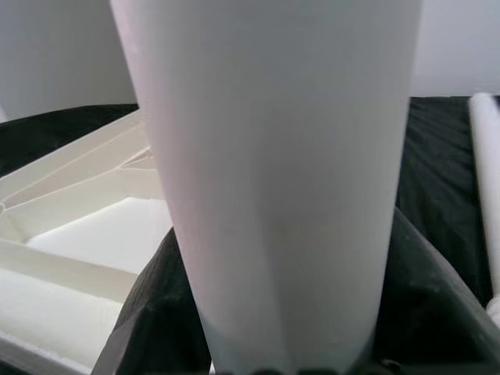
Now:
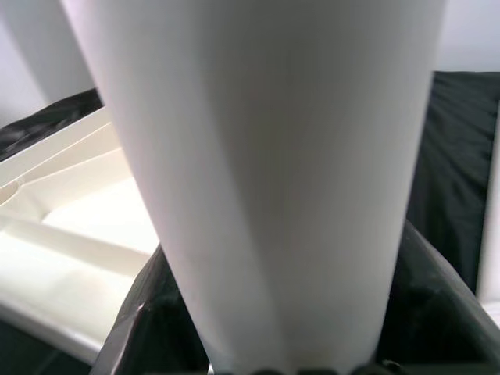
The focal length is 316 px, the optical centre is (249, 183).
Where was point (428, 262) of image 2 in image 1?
on the gripper
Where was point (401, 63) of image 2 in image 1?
out of view
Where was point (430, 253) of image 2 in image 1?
on the gripper
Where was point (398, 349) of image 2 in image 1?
on the gripper
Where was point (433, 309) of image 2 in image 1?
on the gripper
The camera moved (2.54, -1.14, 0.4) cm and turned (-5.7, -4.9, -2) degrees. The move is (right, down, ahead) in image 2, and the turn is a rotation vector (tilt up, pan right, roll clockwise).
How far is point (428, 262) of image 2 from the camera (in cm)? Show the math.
Same point in image 1: it moves with the camera, so can't triangulate
Depth by eye ≈ 6.2 cm
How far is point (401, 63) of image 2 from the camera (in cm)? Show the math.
Same point in image 1: out of view, so can't triangulate
Depth by eye ≈ 4.6 cm
